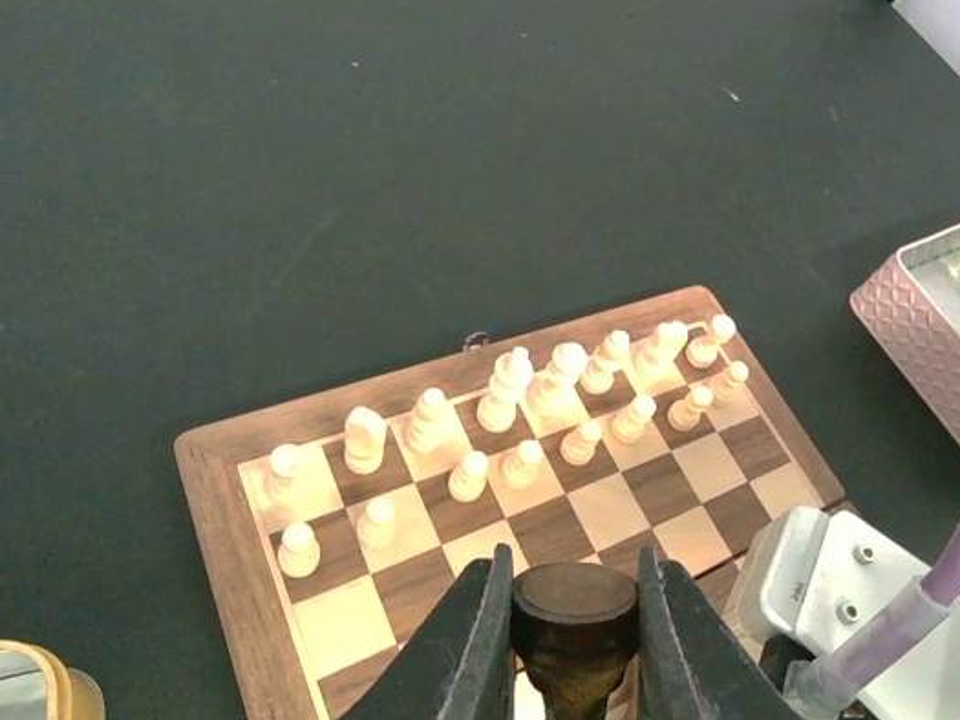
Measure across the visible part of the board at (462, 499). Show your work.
Physical size ≈ 28.6 cm
Opposite edges: (219, 607), (760, 367)
Apparent size = sqrt((760 - 219)^2 + (607 - 367)^2) = 592 px
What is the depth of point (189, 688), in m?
0.267
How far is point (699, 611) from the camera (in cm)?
7.4
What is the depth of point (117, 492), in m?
0.295
